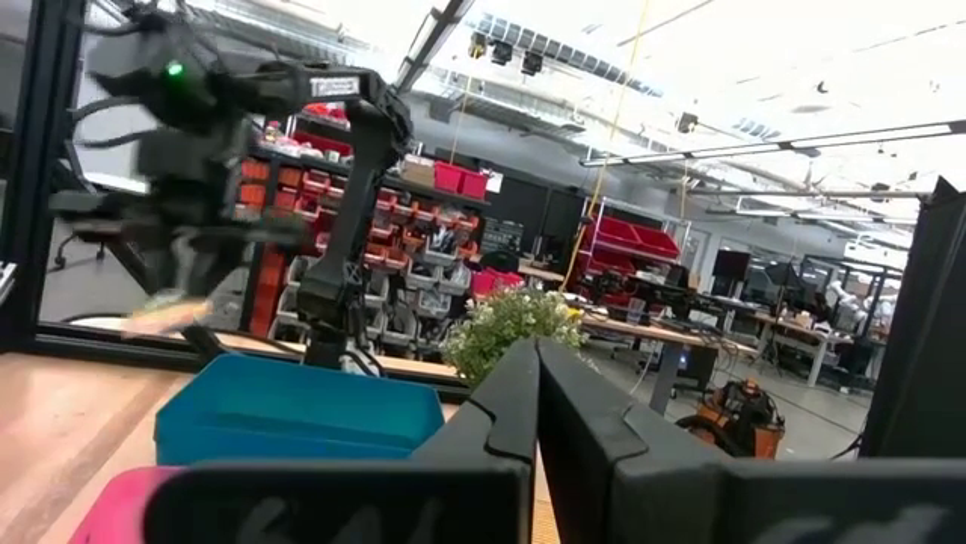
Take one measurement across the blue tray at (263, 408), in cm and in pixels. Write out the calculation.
True size ~ 27.7 cm
Opposite edges: (161, 410), (439, 402)
Apparent size = sqrt((439 - 161)**2 + (410 - 402)**2) = 278 px
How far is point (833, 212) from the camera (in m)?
4.785
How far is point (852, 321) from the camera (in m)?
4.716
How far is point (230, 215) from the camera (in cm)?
40.2
